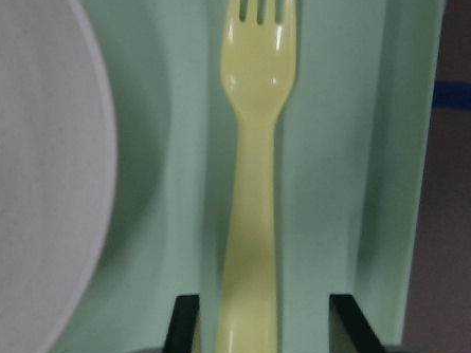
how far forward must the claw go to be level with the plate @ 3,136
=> approximately 1.0 centimeters
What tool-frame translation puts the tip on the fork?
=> 0.1 centimeters left; 9.2 centimeters up; 1.8 centimeters forward
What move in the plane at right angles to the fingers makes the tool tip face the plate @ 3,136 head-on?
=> 8.7 centimeters left; 6.1 centimeters up
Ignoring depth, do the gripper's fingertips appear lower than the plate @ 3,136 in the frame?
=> yes
